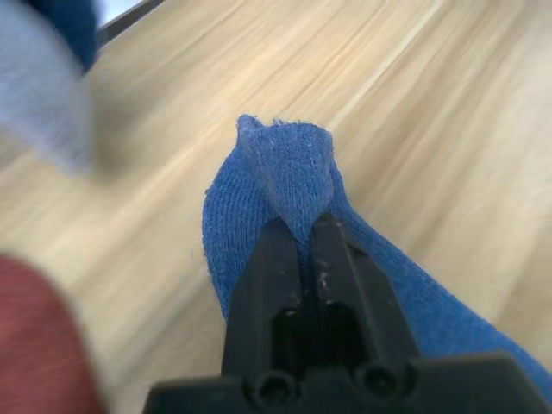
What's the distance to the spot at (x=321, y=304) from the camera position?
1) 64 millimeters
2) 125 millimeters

1

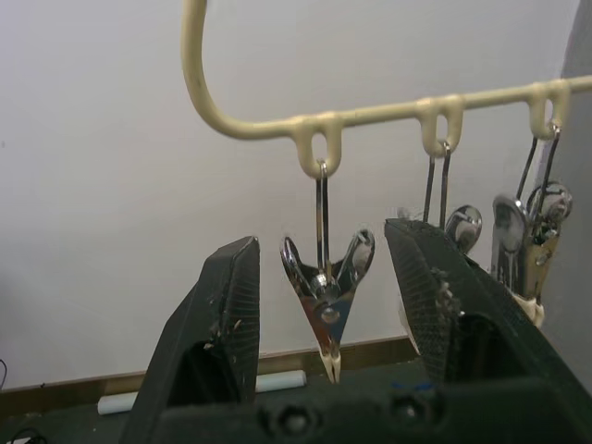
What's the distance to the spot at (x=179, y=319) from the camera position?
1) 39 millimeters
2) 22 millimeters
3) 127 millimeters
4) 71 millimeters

4

